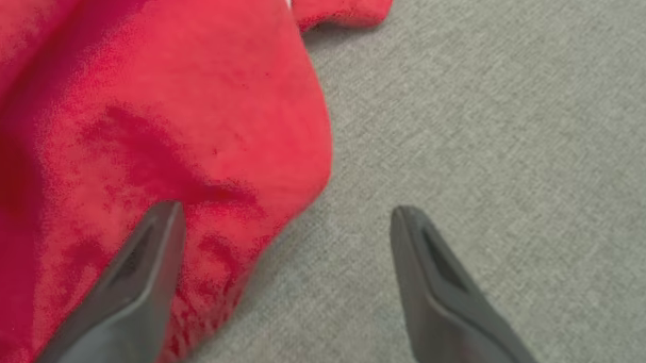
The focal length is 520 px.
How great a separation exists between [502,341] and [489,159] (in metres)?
0.10

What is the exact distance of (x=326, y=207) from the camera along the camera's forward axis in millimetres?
145

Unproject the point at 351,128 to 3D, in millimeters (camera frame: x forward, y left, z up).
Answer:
(163, -9, 16)

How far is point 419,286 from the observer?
0.09m

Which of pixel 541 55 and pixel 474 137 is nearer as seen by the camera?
pixel 474 137

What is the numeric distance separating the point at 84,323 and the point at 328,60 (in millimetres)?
128

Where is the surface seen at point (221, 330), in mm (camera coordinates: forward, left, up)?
(120, 24, -35)

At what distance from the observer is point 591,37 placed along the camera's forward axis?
0.21m

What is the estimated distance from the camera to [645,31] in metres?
0.23

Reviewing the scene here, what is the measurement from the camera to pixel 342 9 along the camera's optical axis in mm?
178

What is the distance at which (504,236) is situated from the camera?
15.4 centimetres

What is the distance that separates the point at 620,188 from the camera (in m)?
0.18

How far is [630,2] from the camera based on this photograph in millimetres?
236

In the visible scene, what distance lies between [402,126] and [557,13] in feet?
0.33

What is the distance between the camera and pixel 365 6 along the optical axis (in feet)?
0.61

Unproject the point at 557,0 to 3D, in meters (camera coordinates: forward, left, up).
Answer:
(0.225, -0.096, 0.075)

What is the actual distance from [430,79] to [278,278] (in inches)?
3.59

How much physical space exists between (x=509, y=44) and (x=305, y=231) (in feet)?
0.38

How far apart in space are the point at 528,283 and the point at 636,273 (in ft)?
0.13
